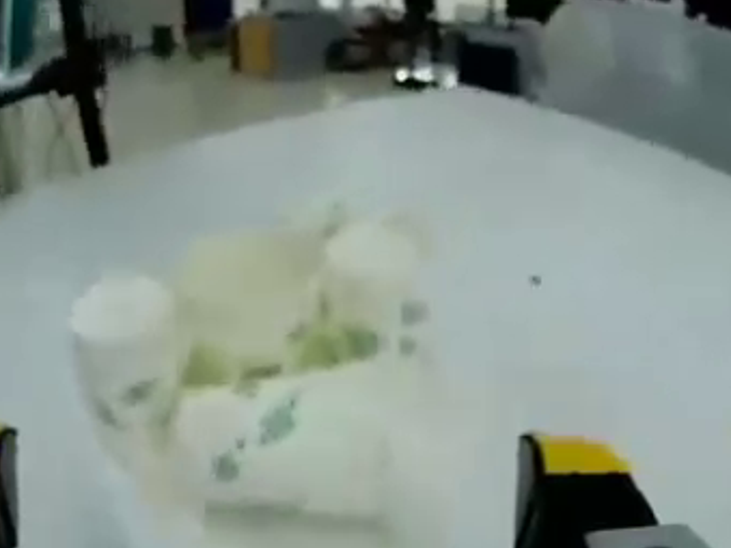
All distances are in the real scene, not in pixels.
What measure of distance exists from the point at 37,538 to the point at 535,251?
411 mm

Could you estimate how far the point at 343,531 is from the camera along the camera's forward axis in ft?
0.597

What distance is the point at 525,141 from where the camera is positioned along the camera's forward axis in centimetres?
66.6

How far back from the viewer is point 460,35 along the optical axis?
4.175 metres

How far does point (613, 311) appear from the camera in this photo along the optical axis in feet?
1.054

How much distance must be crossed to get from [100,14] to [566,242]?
6190mm

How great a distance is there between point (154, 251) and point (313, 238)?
21.0cm

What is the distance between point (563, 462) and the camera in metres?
0.100

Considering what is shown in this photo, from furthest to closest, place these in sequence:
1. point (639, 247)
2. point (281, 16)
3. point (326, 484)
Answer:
point (281, 16)
point (639, 247)
point (326, 484)

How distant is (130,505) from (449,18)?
5.685 metres

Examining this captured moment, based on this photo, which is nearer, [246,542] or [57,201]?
[246,542]

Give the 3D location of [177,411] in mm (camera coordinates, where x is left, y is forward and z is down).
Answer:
(73, 168, 57)

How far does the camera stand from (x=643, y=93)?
0.723 metres

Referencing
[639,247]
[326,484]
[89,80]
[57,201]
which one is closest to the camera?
[326,484]

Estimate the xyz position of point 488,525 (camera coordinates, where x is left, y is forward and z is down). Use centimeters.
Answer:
(-6.3, 18.6, 11.6)

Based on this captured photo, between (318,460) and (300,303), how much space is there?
0.070 m

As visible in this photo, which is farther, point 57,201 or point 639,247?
point 57,201

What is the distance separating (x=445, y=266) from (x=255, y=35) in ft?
16.796

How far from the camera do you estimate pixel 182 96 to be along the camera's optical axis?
422.4 centimetres

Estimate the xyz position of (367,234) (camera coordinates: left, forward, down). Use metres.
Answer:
(-0.001, 0.231, -0.020)

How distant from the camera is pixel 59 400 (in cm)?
22.0

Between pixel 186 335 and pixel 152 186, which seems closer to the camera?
pixel 186 335

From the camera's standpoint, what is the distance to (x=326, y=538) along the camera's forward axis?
178 millimetres
